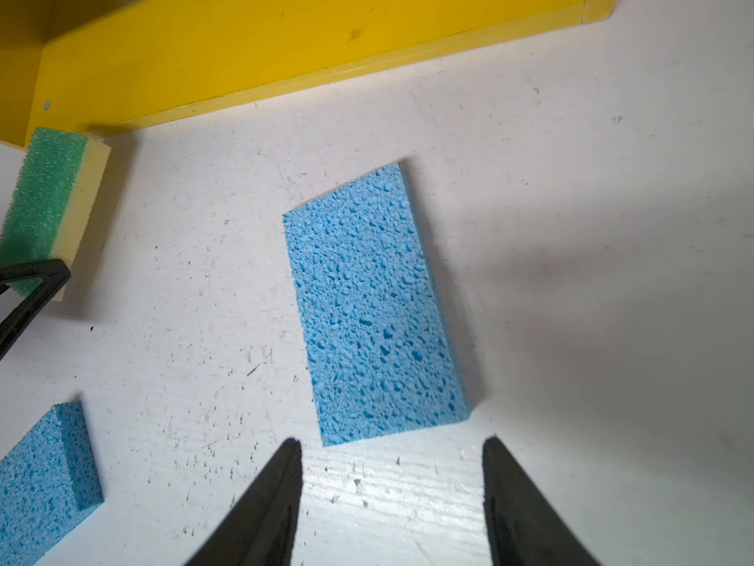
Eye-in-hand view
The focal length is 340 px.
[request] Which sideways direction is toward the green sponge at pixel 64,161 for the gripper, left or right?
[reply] left
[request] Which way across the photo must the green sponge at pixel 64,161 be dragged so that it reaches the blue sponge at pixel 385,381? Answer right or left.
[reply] right
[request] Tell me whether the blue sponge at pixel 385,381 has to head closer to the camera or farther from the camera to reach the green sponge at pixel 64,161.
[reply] farther
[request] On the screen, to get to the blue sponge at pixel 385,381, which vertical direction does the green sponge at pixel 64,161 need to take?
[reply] down
